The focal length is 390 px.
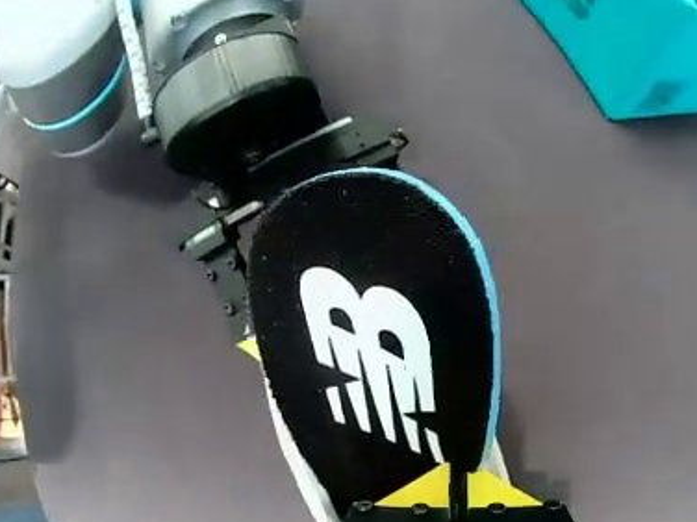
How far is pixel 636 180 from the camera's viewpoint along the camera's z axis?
24.3 cm

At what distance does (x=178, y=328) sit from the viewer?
10.70 inches

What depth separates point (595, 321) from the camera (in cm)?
21.9

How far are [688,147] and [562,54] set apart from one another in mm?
147

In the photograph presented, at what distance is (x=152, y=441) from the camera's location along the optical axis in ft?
0.824

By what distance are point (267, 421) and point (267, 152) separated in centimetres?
16.5

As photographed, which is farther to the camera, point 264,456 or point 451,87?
point 451,87

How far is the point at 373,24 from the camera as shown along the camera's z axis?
332 mm

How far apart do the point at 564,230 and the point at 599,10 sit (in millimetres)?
191

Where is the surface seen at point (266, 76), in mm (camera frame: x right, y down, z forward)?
(-32, -64, 125)

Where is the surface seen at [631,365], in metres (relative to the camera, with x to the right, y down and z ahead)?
(0.188, 0.067, 0.205)

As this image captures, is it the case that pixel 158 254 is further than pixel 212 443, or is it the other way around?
pixel 158 254

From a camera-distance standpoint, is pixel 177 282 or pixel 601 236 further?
pixel 177 282

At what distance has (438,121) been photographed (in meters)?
0.284

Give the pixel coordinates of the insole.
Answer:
(380,330)

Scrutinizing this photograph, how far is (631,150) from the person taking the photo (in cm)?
25.2

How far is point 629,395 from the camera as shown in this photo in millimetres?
200

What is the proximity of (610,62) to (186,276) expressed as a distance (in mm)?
366
